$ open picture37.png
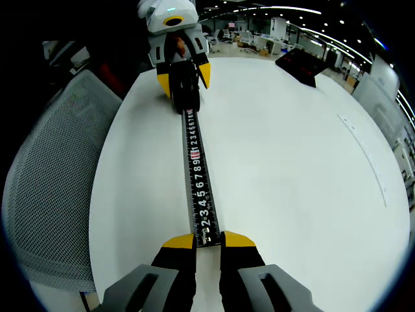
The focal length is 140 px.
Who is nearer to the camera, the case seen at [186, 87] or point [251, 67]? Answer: The case seen at [186, 87]
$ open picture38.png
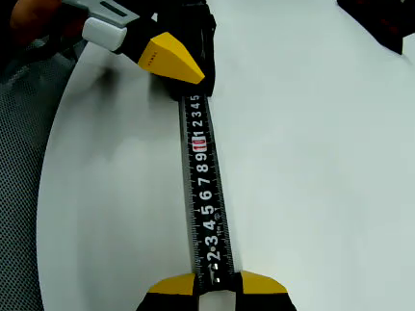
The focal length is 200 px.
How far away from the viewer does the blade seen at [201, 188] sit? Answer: ~12.6 cm
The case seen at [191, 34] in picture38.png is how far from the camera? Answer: ~14.8 cm
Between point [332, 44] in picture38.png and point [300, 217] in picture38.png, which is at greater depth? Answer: Point [332, 44] in picture38.png
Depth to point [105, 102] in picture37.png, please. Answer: ~25.7 cm
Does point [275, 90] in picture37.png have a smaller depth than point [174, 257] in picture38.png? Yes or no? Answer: No
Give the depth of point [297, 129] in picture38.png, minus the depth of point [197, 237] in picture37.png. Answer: 5.5 cm
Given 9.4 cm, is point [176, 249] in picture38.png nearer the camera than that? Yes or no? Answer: No
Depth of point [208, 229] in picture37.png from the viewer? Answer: ~11.3 cm
